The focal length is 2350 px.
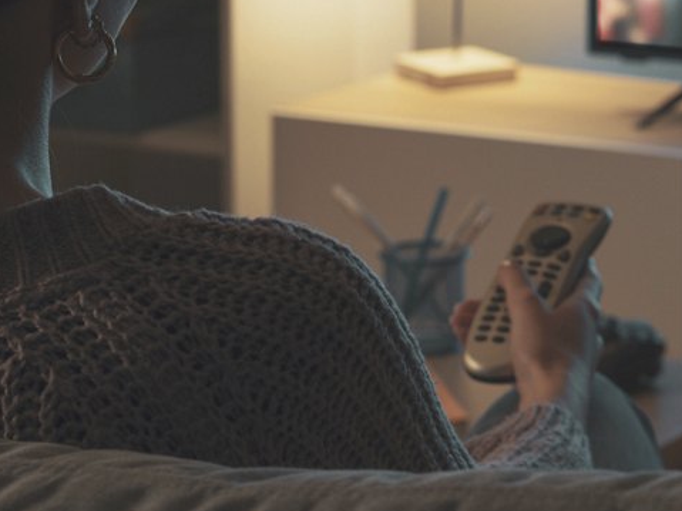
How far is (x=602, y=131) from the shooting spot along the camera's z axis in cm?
351

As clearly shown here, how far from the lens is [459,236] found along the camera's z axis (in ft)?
8.06

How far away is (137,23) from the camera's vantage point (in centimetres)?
387

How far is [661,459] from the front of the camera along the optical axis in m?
2.18

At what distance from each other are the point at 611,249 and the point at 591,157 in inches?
5.7

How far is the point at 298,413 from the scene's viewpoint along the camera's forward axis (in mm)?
1169

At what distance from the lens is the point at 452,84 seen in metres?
3.82

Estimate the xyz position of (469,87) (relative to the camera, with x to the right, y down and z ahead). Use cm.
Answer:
(21, -27, 383)

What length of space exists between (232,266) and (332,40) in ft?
9.34

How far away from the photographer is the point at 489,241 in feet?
11.7

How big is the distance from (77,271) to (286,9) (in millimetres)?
2755

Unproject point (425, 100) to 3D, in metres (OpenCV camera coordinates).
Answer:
(0.13, -0.25, 3.76)

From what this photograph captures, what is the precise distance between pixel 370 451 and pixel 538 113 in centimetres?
247

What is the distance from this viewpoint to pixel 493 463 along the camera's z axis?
1476 mm

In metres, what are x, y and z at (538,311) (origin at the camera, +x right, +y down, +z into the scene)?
(0.15, 0.04, 1.78)

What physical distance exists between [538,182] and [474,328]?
1570 mm

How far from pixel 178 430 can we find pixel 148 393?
2 centimetres

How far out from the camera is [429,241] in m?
2.44
